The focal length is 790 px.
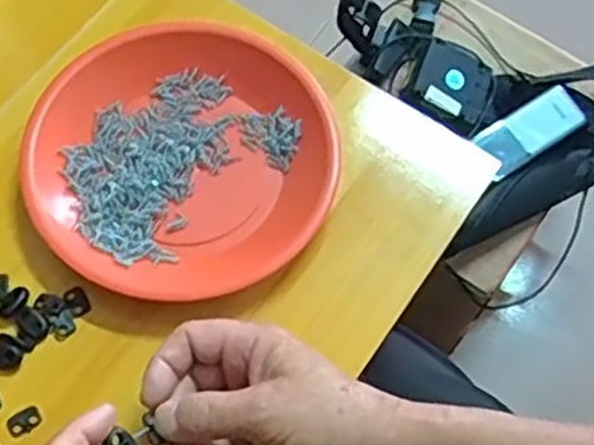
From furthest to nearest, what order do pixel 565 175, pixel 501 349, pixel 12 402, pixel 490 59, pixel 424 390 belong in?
pixel 501 349 → pixel 490 59 → pixel 565 175 → pixel 424 390 → pixel 12 402

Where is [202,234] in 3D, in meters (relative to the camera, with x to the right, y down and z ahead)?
(-0.060, 0.008, 0.501)

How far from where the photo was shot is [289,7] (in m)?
1.371

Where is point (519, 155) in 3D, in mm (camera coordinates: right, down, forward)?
(229, -68, 806)

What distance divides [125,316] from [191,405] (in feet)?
0.365

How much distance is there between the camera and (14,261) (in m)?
0.493

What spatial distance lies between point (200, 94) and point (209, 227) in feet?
0.330

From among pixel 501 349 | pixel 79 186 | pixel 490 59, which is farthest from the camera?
pixel 501 349

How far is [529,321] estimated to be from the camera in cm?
106.1

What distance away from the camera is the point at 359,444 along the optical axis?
0.382 m

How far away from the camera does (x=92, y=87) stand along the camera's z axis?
0.530 meters

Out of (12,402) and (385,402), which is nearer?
(385,402)

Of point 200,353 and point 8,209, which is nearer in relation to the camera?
point 200,353

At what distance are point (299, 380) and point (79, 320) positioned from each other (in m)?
0.161

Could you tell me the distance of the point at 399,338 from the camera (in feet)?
1.882

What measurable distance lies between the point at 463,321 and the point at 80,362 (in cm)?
51.0

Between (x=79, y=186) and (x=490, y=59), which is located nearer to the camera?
(x=79, y=186)

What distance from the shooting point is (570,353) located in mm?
1066

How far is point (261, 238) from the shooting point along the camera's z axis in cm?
49.8

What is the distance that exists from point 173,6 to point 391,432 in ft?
1.128

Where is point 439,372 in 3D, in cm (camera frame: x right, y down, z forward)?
(10.4, 11.0, 56.9)

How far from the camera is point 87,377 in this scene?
18.36 inches

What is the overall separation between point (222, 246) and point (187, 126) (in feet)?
0.294
